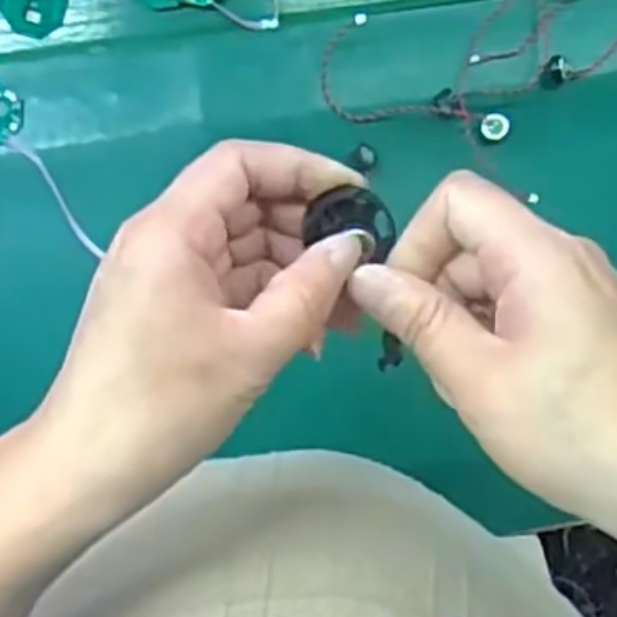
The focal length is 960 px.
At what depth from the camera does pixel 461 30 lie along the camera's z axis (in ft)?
1.730

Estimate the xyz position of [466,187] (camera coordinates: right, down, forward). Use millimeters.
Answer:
(47, -36, 284)

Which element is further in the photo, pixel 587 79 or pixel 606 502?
pixel 587 79

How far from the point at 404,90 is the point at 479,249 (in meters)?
0.266

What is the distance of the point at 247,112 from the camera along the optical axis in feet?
1.745

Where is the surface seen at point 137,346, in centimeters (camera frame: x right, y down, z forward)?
(-4.6, 1.0, 25.9)

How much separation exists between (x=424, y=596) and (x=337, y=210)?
0.133 m

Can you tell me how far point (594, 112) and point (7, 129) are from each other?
1.059ft

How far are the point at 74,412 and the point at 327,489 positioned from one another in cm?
13.7

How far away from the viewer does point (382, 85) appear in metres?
0.526

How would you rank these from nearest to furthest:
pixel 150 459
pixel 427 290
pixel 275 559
pixel 150 459
pixel 427 290
pixel 275 559

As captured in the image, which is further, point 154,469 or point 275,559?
point 275,559

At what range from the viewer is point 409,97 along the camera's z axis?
52.6cm

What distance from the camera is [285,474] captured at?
0.381 m

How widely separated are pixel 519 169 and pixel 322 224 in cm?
25.9

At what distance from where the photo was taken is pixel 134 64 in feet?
1.749

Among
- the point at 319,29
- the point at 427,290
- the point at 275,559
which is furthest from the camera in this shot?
the point at 319,29

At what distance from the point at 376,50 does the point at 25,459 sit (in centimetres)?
34.0

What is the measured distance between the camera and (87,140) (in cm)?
52.6

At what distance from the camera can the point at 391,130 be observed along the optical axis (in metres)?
0.526

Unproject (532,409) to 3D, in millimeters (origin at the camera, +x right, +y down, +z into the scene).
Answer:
(60, 27, 260)

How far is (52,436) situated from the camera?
26.2cm

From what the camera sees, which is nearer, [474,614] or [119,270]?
[119,270]
